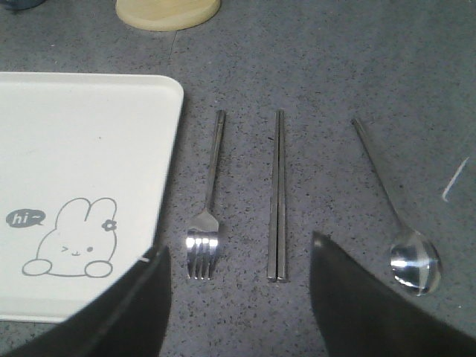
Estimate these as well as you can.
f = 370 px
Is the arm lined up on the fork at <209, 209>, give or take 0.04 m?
No.
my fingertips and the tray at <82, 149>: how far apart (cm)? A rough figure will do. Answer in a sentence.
The straight-line distance between the gripper tips and the tray at <82, 149> is 29 cm.
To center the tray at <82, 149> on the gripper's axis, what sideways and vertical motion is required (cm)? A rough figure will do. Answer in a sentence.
The gripper should go 15 cm to the left and 4 cm down.
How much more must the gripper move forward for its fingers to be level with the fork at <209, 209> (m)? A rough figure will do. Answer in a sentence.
Looking down the gripper's axis, the fingertips are behind the fork at <209, 209> by 0.17 m.
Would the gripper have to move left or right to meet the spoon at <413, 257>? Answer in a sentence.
To center on the spoon at <413, 257>, the arm must translate right.
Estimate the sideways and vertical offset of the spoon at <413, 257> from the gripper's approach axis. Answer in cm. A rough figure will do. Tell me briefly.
Shift 13 cm to the right and 9 cm down.
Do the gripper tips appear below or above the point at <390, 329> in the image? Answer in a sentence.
In the image, the gripper tips are above the point at <390, 329>.
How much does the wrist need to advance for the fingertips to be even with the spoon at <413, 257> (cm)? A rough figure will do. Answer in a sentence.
The remaining forward travel before the fingers are even with the spoon at <413, 257> is 14 cm.
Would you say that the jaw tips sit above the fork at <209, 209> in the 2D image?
No.
